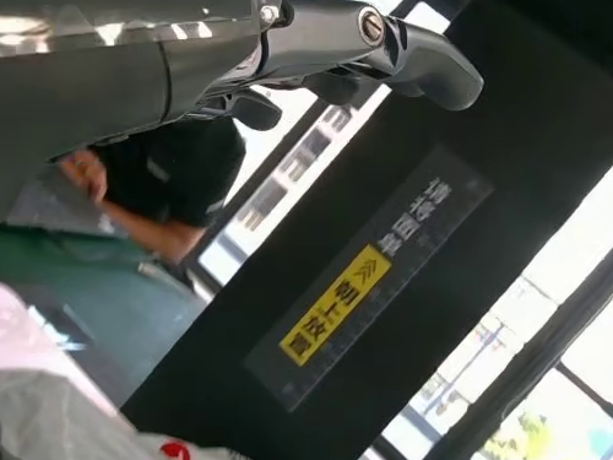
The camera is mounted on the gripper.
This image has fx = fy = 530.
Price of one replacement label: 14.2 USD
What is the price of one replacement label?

One replacement label costs 14.2 USD.

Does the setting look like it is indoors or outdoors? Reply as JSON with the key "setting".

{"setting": "indoors"}

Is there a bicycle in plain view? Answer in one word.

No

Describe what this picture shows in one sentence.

A tilted view shows a dark robotic hand in front of a black panel with a label bearing Chinese characters on a yellow patch, with a person's arm to the left and bright windows behind.

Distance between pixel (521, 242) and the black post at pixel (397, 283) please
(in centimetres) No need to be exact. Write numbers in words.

eight centimetres

